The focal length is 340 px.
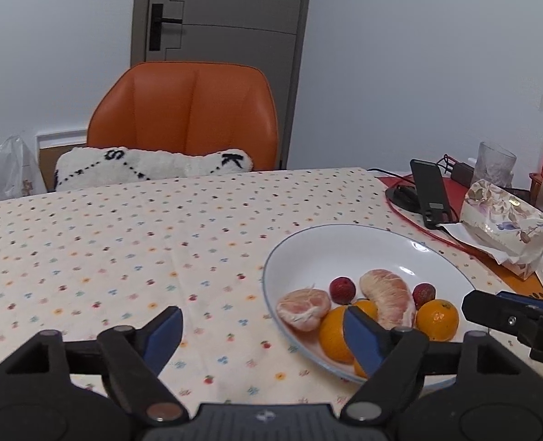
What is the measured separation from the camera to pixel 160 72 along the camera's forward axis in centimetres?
77.8

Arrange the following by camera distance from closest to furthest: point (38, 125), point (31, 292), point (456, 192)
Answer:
point (31, 292), point (456, 192), point (38, 125)

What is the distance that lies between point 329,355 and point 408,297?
10.2 cm

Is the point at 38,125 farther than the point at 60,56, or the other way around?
the point at 38,125

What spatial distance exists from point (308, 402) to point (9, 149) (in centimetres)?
153.3

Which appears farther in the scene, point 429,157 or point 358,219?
point 429,157

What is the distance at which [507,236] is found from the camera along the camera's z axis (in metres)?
0.374

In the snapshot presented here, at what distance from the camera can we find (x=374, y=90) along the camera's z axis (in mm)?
1243

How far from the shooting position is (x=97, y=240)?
0.351m

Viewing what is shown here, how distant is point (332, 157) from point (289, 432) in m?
1.578

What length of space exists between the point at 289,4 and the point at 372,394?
1.879 meters

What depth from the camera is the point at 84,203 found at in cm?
41.9

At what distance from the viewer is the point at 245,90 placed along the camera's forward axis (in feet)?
2.480

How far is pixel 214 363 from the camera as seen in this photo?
0.773ft

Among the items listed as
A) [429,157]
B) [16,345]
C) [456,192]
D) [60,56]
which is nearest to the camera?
[16,345]

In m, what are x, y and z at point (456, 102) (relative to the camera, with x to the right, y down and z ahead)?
(0.578, -0.374, 0.907)

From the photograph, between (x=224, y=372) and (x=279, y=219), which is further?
(x=279, y=219)

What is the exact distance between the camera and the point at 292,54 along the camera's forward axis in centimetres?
168.0

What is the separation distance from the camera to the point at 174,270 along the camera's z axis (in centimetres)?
32.4

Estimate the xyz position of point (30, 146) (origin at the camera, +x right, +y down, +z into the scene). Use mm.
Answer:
(-1178, -375, 1334)

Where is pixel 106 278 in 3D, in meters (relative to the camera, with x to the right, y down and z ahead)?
(-0.159, 0.055, 0.298)

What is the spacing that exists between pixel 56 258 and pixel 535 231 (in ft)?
1.896

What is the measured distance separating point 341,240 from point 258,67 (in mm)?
1545
